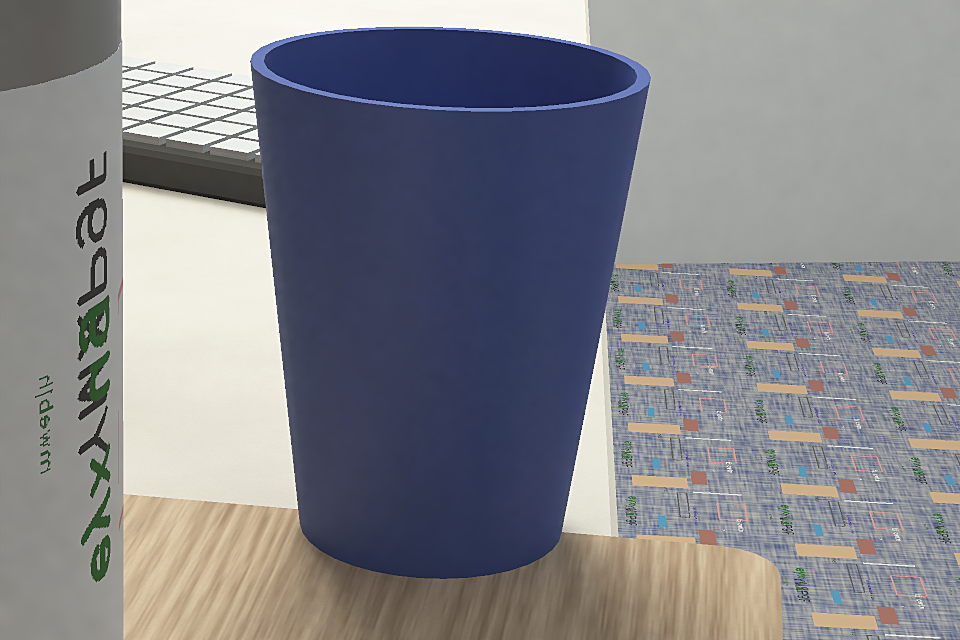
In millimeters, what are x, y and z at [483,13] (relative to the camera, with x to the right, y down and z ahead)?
(2, -161, 1188)

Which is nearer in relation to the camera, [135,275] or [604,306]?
[604,306]

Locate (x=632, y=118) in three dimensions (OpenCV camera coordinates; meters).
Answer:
(0.033, -0.044, 0.495)

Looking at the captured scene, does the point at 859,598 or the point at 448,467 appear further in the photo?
the point at 859,598

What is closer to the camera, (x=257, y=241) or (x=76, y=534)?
(x=76, y=534)

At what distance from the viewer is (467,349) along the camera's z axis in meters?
0.491

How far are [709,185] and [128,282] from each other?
11.032ft

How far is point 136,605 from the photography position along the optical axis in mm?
494

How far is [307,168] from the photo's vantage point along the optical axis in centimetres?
48.5

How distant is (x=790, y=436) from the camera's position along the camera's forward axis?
3265 mm

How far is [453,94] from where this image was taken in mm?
552

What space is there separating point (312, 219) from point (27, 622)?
20.2 cm

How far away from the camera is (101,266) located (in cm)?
30.0

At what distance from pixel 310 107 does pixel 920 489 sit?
2707 millimetres

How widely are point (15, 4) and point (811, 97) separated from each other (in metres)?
3.814

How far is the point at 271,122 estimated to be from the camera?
492 millimetres

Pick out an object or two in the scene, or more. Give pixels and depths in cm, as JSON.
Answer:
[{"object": "cup", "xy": [441, 280], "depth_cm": 48.3}]

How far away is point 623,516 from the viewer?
9.700ft
